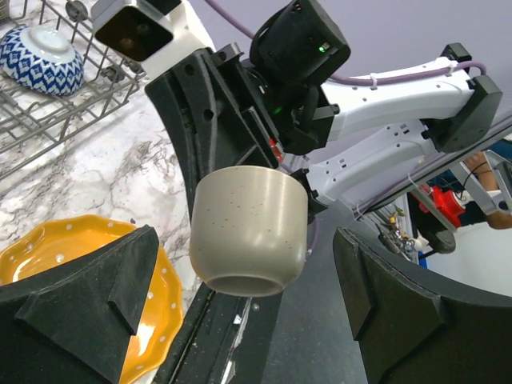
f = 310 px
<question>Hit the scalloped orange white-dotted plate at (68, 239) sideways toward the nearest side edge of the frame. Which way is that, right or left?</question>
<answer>left</answer>
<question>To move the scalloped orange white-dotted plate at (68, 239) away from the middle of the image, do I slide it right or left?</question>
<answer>left</answer>
